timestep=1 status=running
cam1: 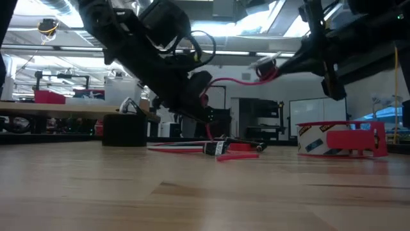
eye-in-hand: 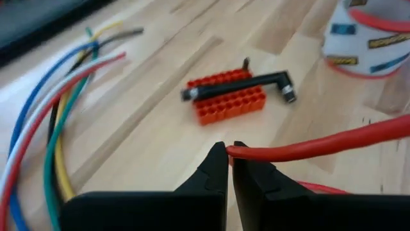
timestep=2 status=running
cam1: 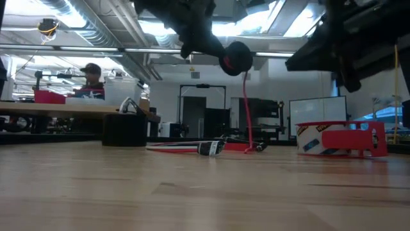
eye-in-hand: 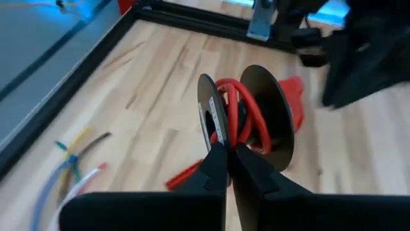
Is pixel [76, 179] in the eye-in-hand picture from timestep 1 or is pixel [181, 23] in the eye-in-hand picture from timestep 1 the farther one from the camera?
pixel [181, 23] in the eye-in-hand picture from timestep 1
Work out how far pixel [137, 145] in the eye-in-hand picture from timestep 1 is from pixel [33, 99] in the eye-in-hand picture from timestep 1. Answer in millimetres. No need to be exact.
about 130 millimeters
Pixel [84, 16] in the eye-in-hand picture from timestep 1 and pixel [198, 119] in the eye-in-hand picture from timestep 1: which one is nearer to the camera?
pixel [198, 119] in the eye-in-hand picture from timestep 1
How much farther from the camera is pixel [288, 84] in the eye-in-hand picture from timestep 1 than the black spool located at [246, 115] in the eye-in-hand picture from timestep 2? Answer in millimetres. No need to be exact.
72 millimeters
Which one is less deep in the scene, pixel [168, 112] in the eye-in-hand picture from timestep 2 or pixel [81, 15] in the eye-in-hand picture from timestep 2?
pixel [168, 112] in the eye-in-hand picture from timestep 2
